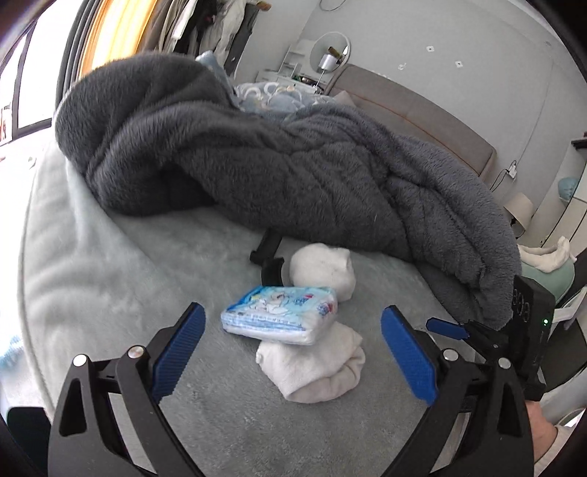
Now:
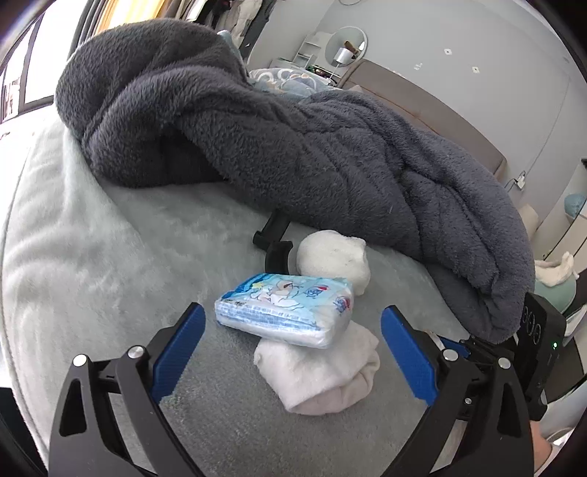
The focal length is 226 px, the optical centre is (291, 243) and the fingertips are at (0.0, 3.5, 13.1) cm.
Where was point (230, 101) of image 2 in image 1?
[219, 137]
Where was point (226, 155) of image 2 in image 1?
[220, 185]
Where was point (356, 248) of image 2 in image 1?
[341, 258]
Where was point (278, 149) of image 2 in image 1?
[266, 175]
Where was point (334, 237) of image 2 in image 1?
[320, 250]
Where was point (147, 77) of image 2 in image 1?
[142, 117]
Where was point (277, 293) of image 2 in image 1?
[271, 302]
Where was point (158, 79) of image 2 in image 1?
[153, 121]
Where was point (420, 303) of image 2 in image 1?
[410, 302]
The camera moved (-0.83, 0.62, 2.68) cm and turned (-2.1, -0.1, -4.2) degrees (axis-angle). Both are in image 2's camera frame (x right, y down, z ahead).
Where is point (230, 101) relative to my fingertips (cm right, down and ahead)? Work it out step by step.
In image 1: (219, 137)
Lens distortion: too large to triangulate
Estimated depth ≈ 14.9 cm
Right of the camera ≈ -4.9 cm
Down from the camera ≈ -11.3 cm
Offset = (right, down, depth) − fingertips = (-4.9, -11.3, 14.9) − (0.0, 3.5, 13.1) = (-4.9, -14.8, 1.8) cm
Between the fingers? no
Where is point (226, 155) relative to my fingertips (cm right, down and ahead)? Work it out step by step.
In image 1: (220, 185)
Lens distortion: too large to triangulate
Estimated depth ≈ 16.9 cm
Right of the camera ≈ -5.4 cm
Down from the camera ≈ -7.2 cm
Offset = (right, down, depth) − fingertips = (-5.4, -7.2, 16.9) − (0.0, 3.5, 13.1) = (-5.4, -10.7, 3.8) cm
Between the fingers? no
